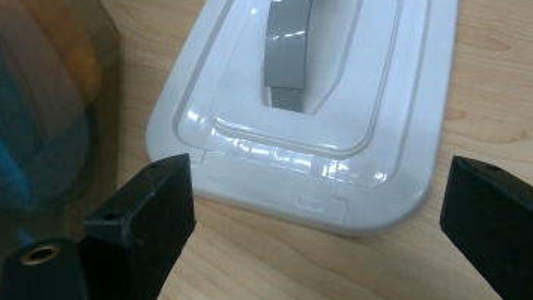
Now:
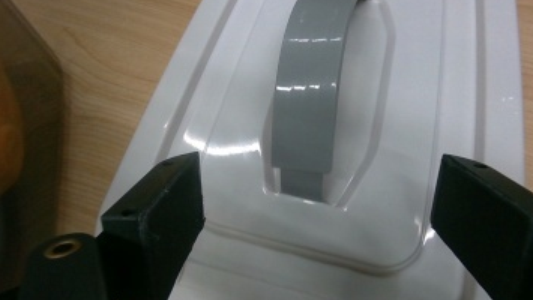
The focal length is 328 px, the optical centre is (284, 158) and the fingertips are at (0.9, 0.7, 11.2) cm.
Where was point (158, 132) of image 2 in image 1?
[186, 73]
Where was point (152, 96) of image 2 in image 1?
[181, 49]
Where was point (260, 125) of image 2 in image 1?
[259, 64]
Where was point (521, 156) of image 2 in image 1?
[447, 82]
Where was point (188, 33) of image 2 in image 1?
[208, 3]
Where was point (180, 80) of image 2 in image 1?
[202, 35]
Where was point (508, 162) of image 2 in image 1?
[437, 86]
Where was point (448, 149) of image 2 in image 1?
[396, 75]
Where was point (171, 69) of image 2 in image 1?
[196, 28]
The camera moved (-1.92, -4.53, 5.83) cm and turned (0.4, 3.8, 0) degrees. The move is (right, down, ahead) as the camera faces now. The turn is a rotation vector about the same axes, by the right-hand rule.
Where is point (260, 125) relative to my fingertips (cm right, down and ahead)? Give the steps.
Same point in image 1: (259, 64)
Lens distortion: small
Corrected for the turn = (259, 64) rotated by (-0.4, -3.8, 0) degrees = (237, 66)
Disparity in y = 66 - 125 = -59 px
Pixels from centre = 66 - 158 = -92 px
Depth = (focal length × move down - pixels from centre × move ahead) / disparity = (328 × (-4.53) - (-92) × 5.83) / (-59) = (-1485.84 - (-536.36)) / (-59) = -949.48 / (-59) = 16.1 cm
Right of the camera = (x - centre x) × depth / focal length = (260 - 284) × 16.1 / 328 = -1.2 cm
Down from the camera = (y - centre y) × depth / focal length = (125 - 158) × 16.1 / 328 = -1.6 cm
Offset = (right, down, depth) - fingertips = (-1.2, -1.6, 16.1) - (0.9, 0.7, 11.2) = (-2.1, -2.3, 4.9) cm
Between the fingers? no
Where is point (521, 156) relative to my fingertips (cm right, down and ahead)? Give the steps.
Same point in image 1: (447, 82)
Lens distortion: small
Corrected for the turn = (447, 82) rotated by (-0.4, -3.8, 0) degrees = (420, 87)
Disparity in x = 420 - 521 = -101 px
Pixels from centre = 420 - 284 = 136 px
Depth = (focal length × move right - pixels from centre × move ahead) / disparity = (328 × (-1.92) - 136 × 5.83) / (-101) = (-629.76 - 792.88) / (-101) = -1422.64 / (-101) = 14.1 cm
Right of the camera = (x - centre x) × depth / focal length = (521 - 284) × 14.1 / 328 = 10.2 cm
Down from the camera = (y - centre y) × depth / focal length = (156 - 158) × 14.1 / 328 = -0.1 cm
Offset = (right, down, depth) - fingertips = (10.2, -0.1, 14.1) - (0.9, 0.7, 11.2) = (9.3, -0.8, 2.9) cm
Between the fingers? no
